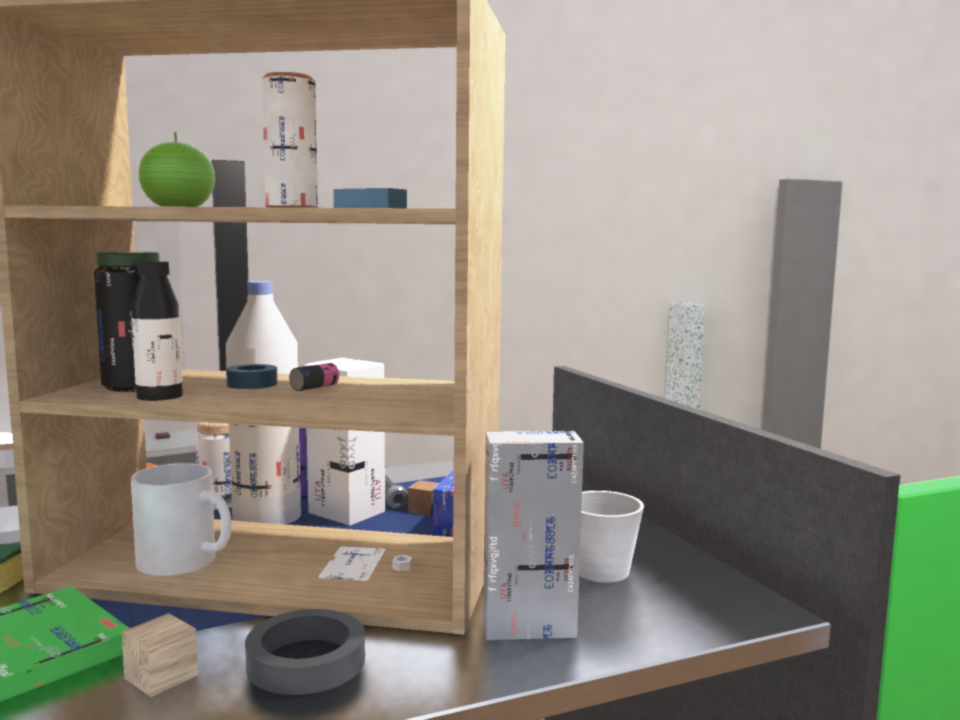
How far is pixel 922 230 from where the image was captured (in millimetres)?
3575

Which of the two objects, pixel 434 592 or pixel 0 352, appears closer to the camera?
pixel 434 592

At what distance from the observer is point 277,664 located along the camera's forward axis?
657mm

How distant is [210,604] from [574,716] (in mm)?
831

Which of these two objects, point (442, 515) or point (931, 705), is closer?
point (442, 515)

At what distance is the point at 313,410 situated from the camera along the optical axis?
77.2 cm

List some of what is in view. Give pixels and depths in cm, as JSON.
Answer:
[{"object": "nut", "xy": [402, 563], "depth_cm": 86.4}, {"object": "card", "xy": [352, 563], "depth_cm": 88.3}]

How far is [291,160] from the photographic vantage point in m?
0.796

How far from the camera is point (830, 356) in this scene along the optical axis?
12.298 feet

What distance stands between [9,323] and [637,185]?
11.142ft

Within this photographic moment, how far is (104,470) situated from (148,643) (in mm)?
346

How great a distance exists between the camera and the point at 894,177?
3.571 m

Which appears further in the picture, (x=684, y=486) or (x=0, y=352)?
(x=0, y=352)

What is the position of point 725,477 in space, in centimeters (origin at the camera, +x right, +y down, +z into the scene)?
(30.6, 14.6, 99.3)

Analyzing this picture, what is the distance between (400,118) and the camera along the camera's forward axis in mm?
4087

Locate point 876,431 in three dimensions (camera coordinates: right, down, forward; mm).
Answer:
(1864, 336, 3748)

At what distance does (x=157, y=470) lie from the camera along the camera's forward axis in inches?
35.46

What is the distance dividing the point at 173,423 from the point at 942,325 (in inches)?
160.74
